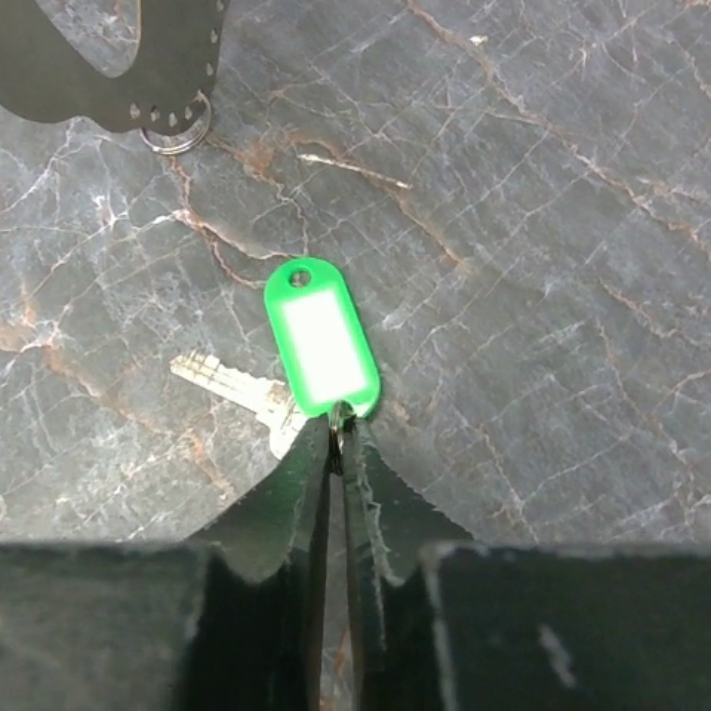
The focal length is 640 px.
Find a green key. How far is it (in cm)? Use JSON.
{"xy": [320, 341], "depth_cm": 16.1}
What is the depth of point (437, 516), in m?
0.09
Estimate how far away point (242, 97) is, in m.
0.20
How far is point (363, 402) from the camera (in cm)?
15.7
